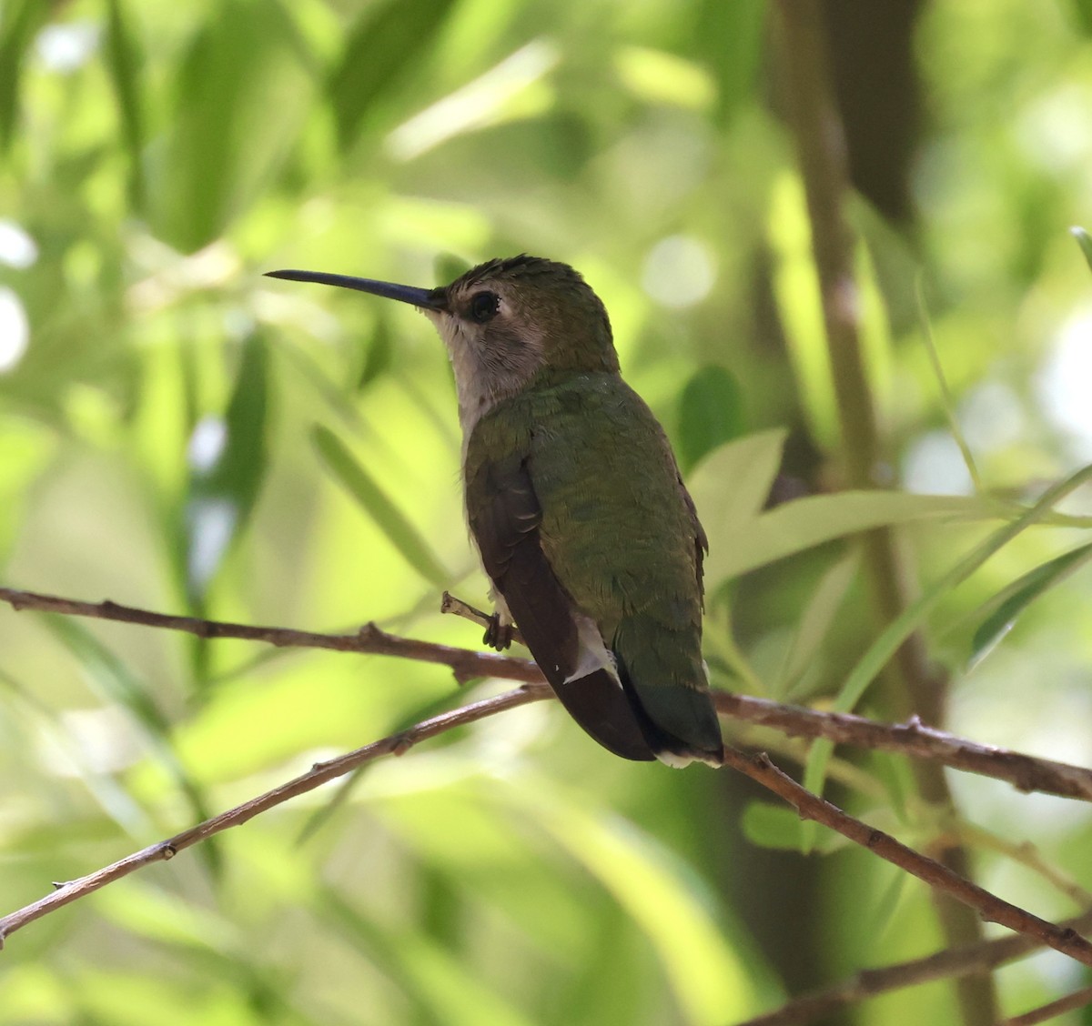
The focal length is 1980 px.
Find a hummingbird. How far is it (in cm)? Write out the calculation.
Position in the image: (574, 503)
Edges: (479, 267), (675, 765)
Span in pixels = sqrt((675 - 479)**2 + (765 - 267)**2) = 535 px
True span ~ 6.3 cm
Depth = focal length * true span / span in pixels = 1980 * 6.3 / 535 = 23.3 cm
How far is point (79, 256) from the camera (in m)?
0.241
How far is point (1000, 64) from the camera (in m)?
0.317
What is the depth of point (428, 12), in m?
0.233
